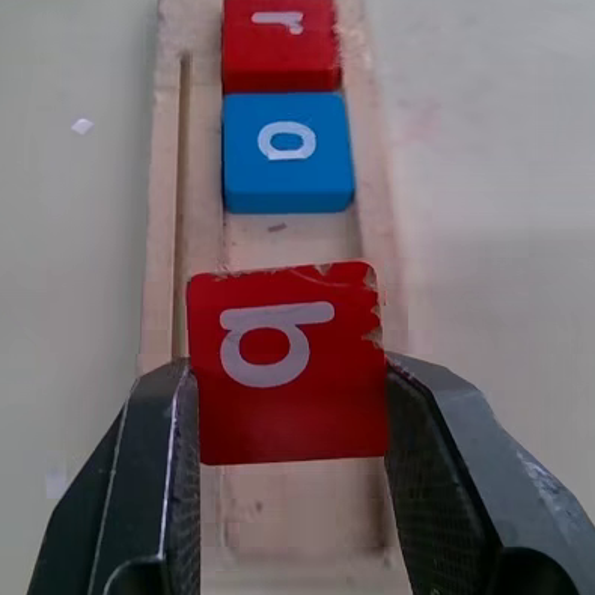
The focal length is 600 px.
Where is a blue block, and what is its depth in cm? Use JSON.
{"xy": [288, 163], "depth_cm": 14.7}
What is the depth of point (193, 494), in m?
0.083
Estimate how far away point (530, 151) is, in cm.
16.1
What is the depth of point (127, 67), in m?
0.173
